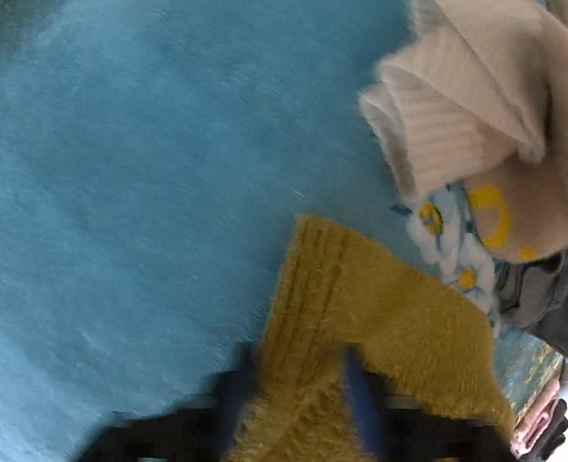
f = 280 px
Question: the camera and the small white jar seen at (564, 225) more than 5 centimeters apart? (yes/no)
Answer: Can't see any small white jar.

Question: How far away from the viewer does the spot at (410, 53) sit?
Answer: Roughly 10.0 centimeters.

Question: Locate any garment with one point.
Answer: (362, 320)

